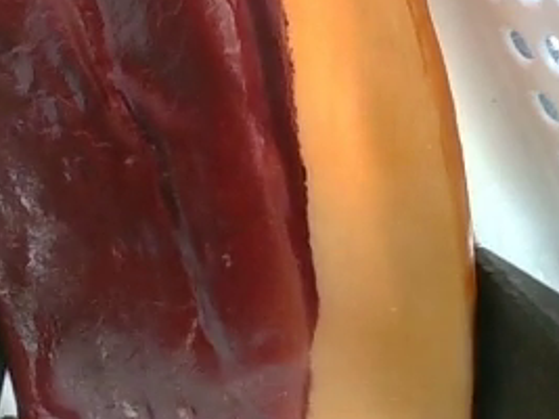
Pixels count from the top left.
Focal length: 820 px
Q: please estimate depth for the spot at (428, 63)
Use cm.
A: 10.9cm
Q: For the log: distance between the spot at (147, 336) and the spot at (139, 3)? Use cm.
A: 5.2cm
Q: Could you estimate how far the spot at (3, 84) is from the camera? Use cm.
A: 11.3cm
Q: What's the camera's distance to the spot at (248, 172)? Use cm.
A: 11.6cm
